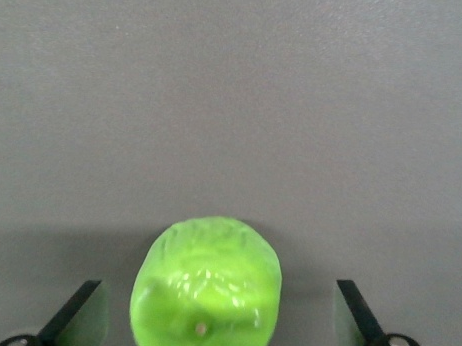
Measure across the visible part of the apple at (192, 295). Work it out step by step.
True span ≈ 6.2 cm
Opposite edges: (137, 277), (275, 323)
Apparent span = √((275 − 137)² + (323 − 277)²) = 145 px
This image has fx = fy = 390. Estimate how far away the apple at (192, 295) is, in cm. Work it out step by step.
Distance from the camera = focal length × true span / apparent span = 390 × 6.2 / 145 = 16.7 cm
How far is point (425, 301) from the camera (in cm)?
23.1
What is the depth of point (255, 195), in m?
0.227
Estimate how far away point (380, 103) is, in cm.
22.1
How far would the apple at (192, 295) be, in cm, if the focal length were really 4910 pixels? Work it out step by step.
Distance from the camera = focal length × true span / apparent span = 4910 × 6.2 / 145 = 209.9 cm
